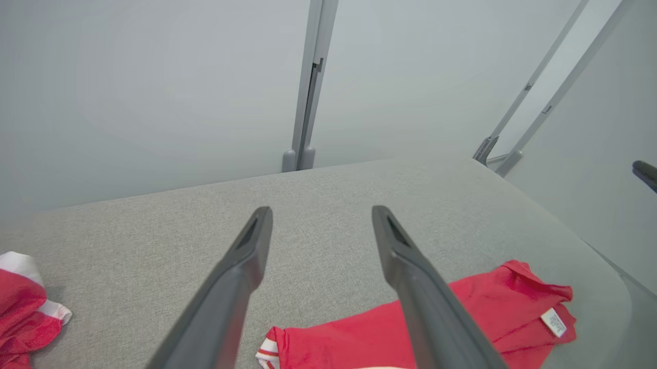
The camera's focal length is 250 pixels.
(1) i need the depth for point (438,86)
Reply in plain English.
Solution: It's roughly 33.9 inches from the lens.
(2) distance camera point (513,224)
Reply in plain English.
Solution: Point (513,224) sits about 19.4 inches away.
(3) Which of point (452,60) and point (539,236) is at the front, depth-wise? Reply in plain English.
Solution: Point (539,236) is in front.
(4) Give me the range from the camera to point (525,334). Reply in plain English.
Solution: 12.1 inches from the camera.
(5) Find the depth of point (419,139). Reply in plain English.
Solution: Maybe 40.3 inches.
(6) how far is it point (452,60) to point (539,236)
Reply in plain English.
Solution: approx 24.2 inches
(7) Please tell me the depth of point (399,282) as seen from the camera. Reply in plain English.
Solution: 3.0 inches, roughly.
